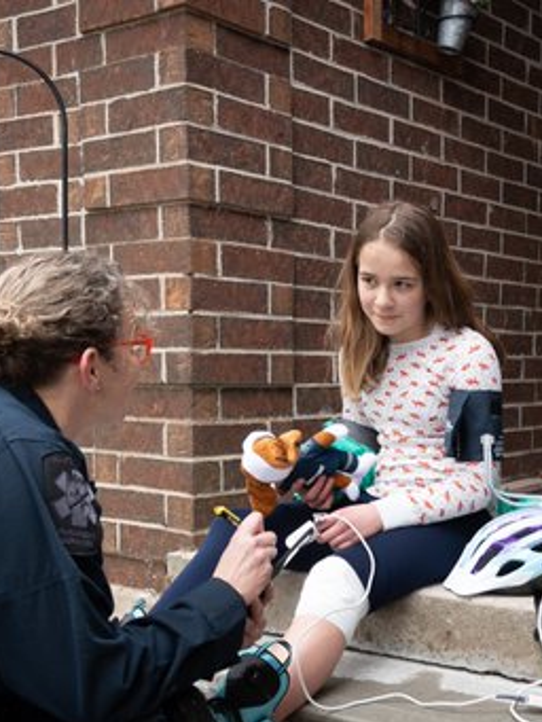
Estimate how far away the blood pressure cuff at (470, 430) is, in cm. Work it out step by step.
Edges: (473, 390), (473, 462)
True size ≈ 19.1 cm
Size in pixels = 462 - 390 = 72 px
Focal length ≈ 990 px
Distance = focal length × true size / size in pixels = 990 × 19.1 / 72 = 262.6 cm
